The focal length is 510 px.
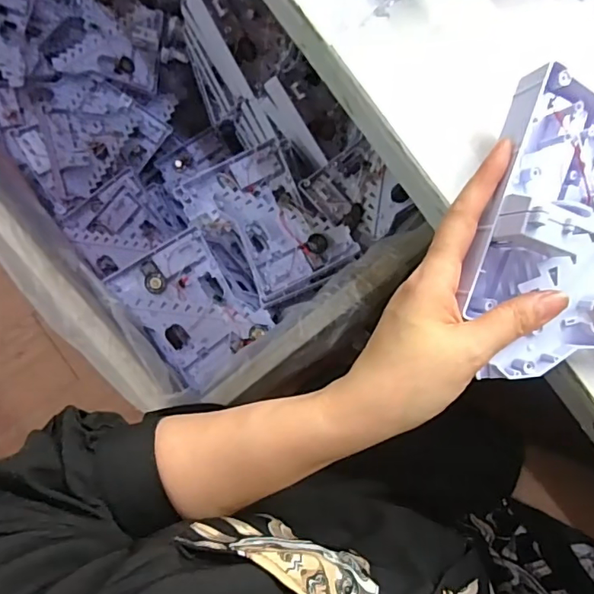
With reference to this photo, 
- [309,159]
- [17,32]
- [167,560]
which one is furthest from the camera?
[17,32]

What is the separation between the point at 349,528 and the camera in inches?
13.69

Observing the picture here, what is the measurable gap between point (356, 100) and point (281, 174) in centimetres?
36.7

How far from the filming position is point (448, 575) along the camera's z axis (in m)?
0.336

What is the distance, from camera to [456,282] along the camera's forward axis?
0.877ft

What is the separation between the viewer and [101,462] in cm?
29.1

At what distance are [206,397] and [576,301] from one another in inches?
15.99

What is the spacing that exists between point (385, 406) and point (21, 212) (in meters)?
0.531

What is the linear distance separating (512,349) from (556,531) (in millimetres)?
297

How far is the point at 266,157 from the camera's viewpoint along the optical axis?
0.677 meters

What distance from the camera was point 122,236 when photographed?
0.820 metres

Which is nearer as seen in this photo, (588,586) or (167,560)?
(167,560)

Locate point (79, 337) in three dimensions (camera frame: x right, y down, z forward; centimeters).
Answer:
(-24.4, 5.1, 58.6)

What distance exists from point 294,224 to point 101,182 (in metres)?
0.379

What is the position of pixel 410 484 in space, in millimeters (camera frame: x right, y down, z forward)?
(111, 185, 476)

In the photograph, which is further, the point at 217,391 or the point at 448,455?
the point at 217,391

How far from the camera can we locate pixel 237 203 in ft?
2.182

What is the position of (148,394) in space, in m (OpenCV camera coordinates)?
(-0.164, 0.112, 0.565)

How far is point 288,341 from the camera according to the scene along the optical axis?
1.946 feet

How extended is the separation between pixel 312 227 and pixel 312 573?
48.3cm

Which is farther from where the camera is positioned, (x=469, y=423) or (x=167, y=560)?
(x=469, y=423)

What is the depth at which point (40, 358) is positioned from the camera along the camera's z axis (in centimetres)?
95.5

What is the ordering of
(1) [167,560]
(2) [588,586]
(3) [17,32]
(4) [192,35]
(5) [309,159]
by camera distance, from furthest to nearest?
(3) [17,32]
(4) [192,35]
(5) [309,159]
(2) [588,586]
(1) [167,560]
